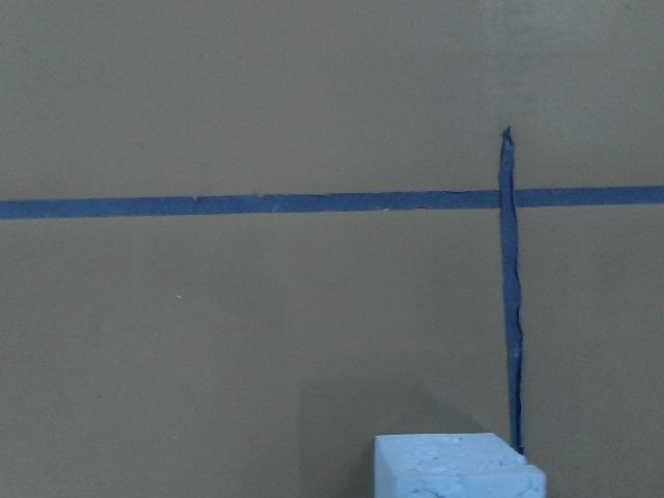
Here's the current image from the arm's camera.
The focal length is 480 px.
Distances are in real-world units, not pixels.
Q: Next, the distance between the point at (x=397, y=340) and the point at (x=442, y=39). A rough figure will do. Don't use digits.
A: seven inches
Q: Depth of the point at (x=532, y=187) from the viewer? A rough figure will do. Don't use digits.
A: ten inches
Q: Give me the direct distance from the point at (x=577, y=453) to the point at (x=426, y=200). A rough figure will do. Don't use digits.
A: six inches
